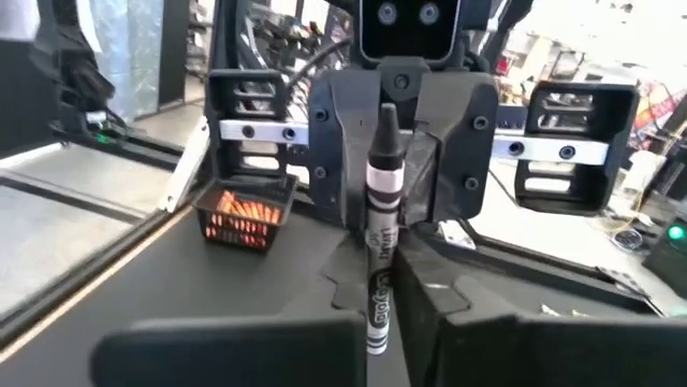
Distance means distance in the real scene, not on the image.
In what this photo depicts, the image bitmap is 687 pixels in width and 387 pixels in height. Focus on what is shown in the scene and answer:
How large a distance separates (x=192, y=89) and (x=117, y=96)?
47.61 inches

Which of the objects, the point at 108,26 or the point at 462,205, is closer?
the point at 462,205

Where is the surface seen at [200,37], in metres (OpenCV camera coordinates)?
(-1.537, -1.667, 3.743)

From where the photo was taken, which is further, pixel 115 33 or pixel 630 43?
pixel 630 43

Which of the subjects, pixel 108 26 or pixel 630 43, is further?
pixel 630 43

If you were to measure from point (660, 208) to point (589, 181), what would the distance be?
161.85 inches

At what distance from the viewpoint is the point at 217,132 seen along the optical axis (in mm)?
171

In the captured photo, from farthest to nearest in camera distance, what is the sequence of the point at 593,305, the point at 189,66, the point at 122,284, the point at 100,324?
the point at 189,66 > the point at 593,305 > the point at 122,284 > the point at 100,324

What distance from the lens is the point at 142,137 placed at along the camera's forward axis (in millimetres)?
633

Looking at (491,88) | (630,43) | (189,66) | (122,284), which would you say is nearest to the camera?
(491,88)

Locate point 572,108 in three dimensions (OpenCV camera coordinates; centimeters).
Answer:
(9.8, -3.6, 14.8)

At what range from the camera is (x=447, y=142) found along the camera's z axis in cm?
14.0

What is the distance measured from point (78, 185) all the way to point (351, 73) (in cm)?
226.8

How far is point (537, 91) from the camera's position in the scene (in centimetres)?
14.5

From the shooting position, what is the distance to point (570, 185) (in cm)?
16.1

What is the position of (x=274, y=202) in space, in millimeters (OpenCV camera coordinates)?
(-105, 16, 537)

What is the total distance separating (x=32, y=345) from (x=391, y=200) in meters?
0.338

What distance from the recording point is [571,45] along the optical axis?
14.564 feet

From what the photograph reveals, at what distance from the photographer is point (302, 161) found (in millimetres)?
180

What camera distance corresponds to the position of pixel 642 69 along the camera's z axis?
4242 millimetres

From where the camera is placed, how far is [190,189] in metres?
0.523

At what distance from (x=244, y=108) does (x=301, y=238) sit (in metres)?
0.342

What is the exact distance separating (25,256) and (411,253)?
1828 mm
